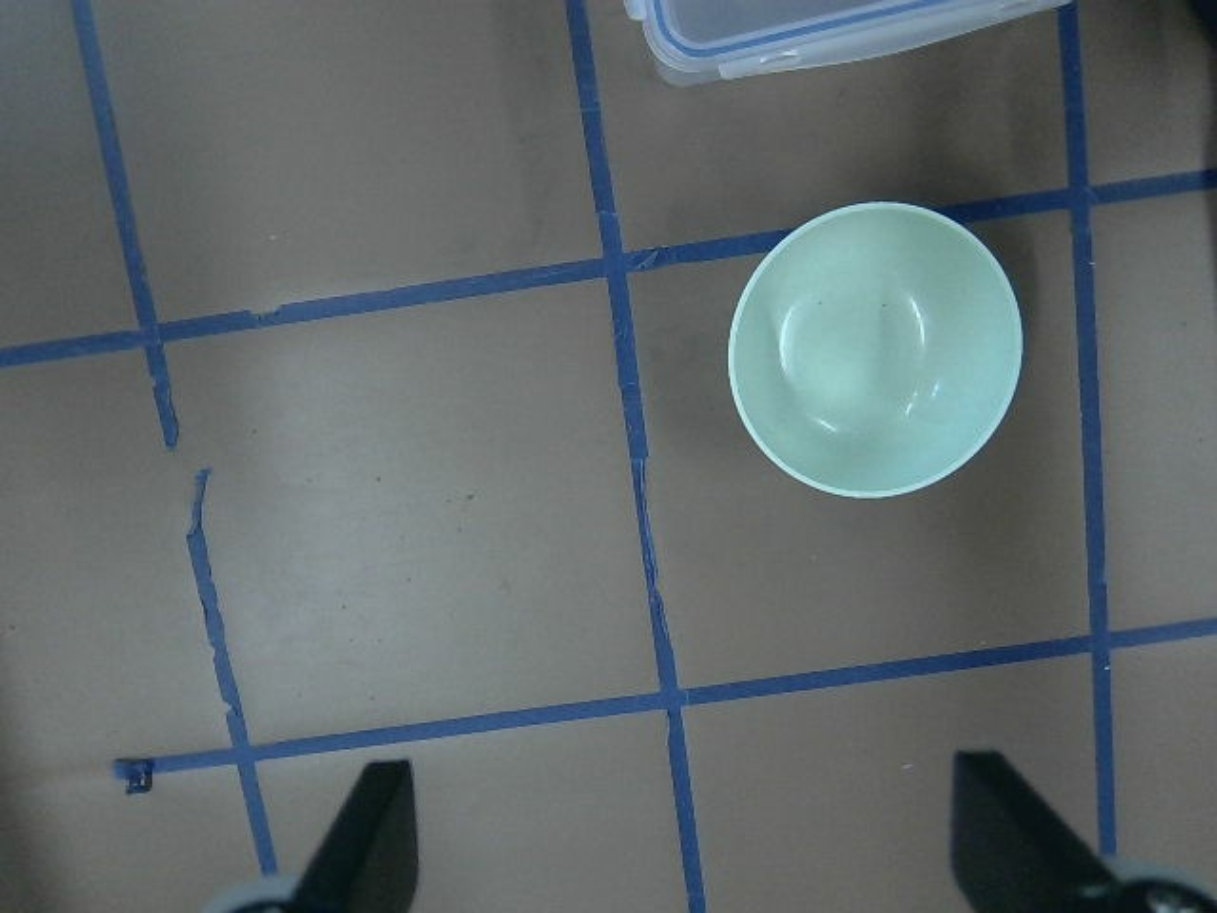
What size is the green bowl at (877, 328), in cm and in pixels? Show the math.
Actual span: about 13.5 cm
Edges: (850, 496), (899, 203)
Span in pixels = sqrt((899 - 850)^2 + (496 - 203)^2) = 297 px
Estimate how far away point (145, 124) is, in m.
0.447
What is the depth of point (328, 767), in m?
0.506
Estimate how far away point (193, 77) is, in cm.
44.3
